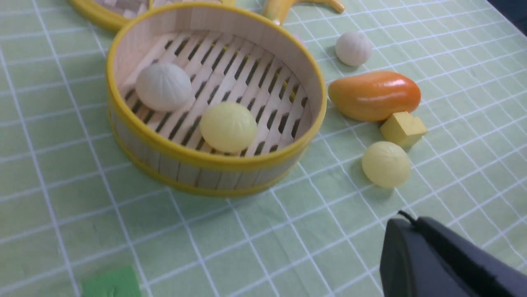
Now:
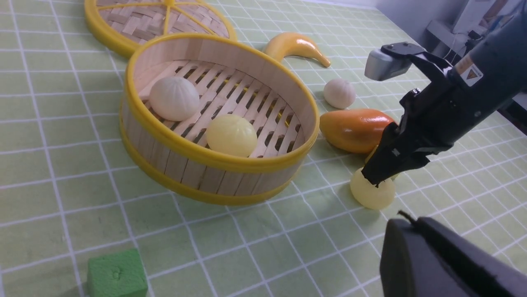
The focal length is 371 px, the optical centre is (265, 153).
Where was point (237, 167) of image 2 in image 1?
[233, 165]
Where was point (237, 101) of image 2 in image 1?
[236, 77]
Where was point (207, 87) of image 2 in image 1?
[202, 63]
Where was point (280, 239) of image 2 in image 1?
[285, 230]
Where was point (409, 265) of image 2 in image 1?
on the gripper
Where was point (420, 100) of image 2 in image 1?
moved
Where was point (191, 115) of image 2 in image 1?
[183, 104]
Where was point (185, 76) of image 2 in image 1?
[176, 53]
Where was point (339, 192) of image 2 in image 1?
[350, 169]
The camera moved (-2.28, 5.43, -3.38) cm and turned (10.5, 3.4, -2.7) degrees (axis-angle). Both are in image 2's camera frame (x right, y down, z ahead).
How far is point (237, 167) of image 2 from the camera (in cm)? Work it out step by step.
Same point in image 1: (233, 165)
Lens distortion: small
Without the rotation = (233, 165) rotated by (-10.5, -3.4, 2.7) degrees = (207, 232)
Parallax in y = 232 − 167 = 65 px
Pixels from centre = 232 − 153 = 79 px
Depth = (focal length × move down − pixels from centre × move ahead) / parallax = (371 × 5.43 − 79 × (-3.38)) / 65 = (2014.53 − (-267.02)) / 65 = 2281.55 / 65 = 35.1 cm
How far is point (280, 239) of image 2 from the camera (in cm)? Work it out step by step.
Same point in image 1: (285, 230)
Lens distortion: small
Without the rotation = (285, 230) rotated by (-10.5, -3.4, 2.7) degrees = (258, 305)
Parallax in y = 305 − 239 = 66 px
Pixels from centre = 305 − 153 = 152 px
Depth = (focal length × move down − pixels from centre × move ahead) / parallax = (371 × 5.43 − 152 × (-3.38)) / 66 = (2014.53 − (-513.76)) / 66 = 2528.29 / 66 = 38.3 cm
